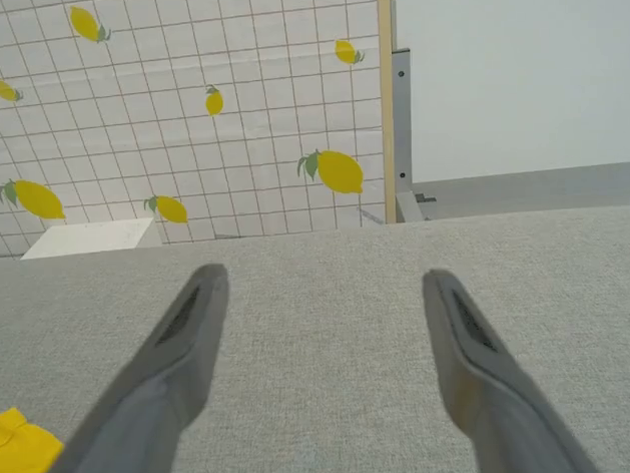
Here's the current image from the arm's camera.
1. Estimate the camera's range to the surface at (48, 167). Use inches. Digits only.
35.8
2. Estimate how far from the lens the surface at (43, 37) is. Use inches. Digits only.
31.0
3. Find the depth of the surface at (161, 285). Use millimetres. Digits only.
375
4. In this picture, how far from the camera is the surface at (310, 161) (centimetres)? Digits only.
89.0
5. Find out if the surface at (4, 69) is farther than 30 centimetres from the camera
Yes
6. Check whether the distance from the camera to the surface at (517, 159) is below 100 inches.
Yes
